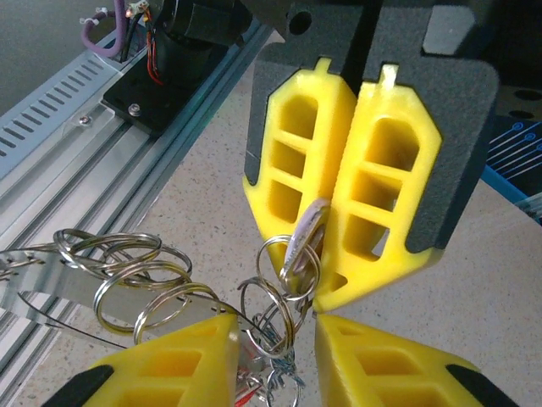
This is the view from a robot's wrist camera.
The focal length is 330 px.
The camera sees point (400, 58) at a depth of 0.066 metres.
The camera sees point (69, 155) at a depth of 0.314 metres.
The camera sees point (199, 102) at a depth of 0.415 metres.
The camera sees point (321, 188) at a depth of 0.085 metres.
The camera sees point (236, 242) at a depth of 0.359 metres.
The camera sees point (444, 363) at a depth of 0.064 metres.
